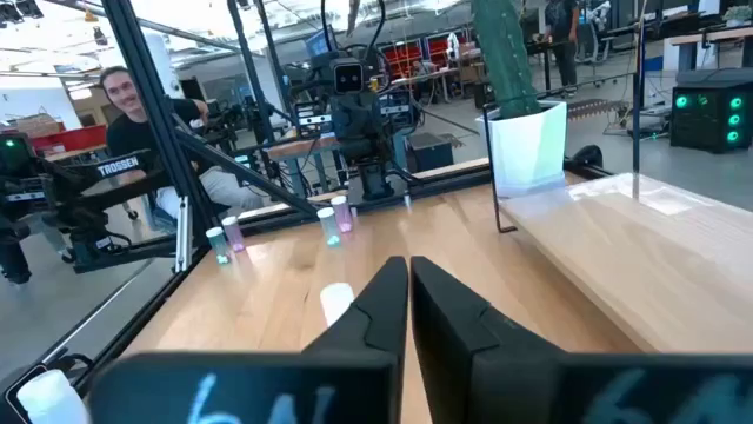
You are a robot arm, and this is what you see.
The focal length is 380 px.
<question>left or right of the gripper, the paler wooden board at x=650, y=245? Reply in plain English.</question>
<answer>To reach the paler wooden board at x=650, y=245, the hand has to go right.</answer>
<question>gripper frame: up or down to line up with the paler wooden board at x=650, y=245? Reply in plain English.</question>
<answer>In the gripper's own frame, the vertical direction toward the paler wooden board at x=650, y=245 is down.</answer>
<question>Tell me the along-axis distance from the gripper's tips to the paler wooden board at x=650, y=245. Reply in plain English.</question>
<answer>Ignoring sideways offset, the paler wooden board at x=650, y=245 is ahead of the fingertips along the gripper's axis by 8.7 inches.</answer>
